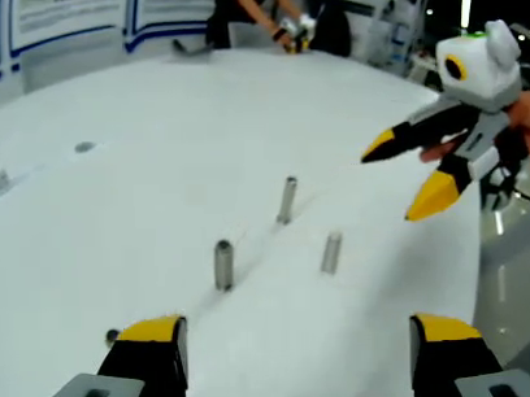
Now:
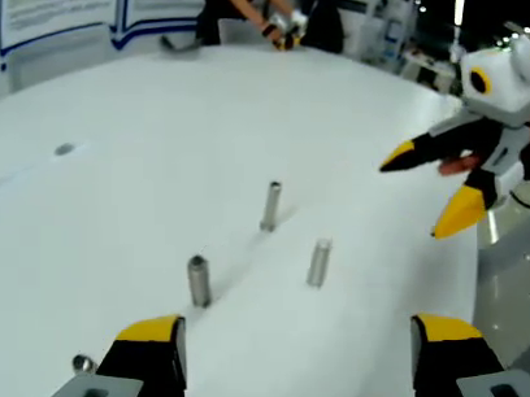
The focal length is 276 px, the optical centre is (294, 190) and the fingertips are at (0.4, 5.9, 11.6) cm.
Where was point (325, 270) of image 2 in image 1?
[337, 260]
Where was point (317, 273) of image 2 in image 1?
[329, 263]
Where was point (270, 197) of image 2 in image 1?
[286, 192]
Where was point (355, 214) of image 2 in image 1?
[364, 209]
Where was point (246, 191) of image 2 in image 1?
[261, 187]
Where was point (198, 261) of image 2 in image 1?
[224, 245]
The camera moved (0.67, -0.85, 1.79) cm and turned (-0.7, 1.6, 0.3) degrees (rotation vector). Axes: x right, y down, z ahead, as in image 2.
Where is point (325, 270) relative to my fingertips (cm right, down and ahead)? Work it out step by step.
In image 1: (337, 260)
Lens distortion: small
With the camera's turn undone = (337, 260) rotated by (0.7, -1.6, -0.3) degrees = (329, 256)
Disparity in y = 256 - 270 = -14 px
Pixels from centre = 256 - 190 = 66 px
Depth = (focal length * move down - pixels from centre * move ahead) / disparity = (276 * (-0.85) - 66 * 1.79) / (-14) = (-234.6 - 118.14) / (-14) = -352.74 / (-14) = 25.2 cm
Right of the camera ≈ 2.9 cm
Down from the camera ≈ 7.5 cm
Offset = (right, down, depth) - fingertips = (2.9, 7.5, 25.2) - (0.4, 5.9, 11.6) = (2.5, 1.6, 13.6) cm
Between the fingers? no
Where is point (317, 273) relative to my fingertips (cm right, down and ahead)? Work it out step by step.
In image 1: (329, 263)
Lens distortion: small
With the camera's turn undone = (329, 263) rotated by (0.7, -1.6, -0.3) degrees = (321, 259)
Disparity in y = 259 - 273 = -14 px
Pixels from centre = 259 - 190 = 69 px
Depth = (focal length * move down - pixels from centre * move ahead) / disparity = (276 * (-0.85) - 69 * 1.79) / (-14) = (-234.6 - 123.51) / (-14) = -358.11 / (-14) = 25.6 cm
Right of the camera ≈ 2.3 cm
Down from the camera ≈ 7.9 cm
Offset = (right, down, depth) - fingertips = (2.3, 7.9, 25.6) - (0.4, 5.9, 11.6) = (1.9, 2.0, 14.0) cm
Between the fingers? no
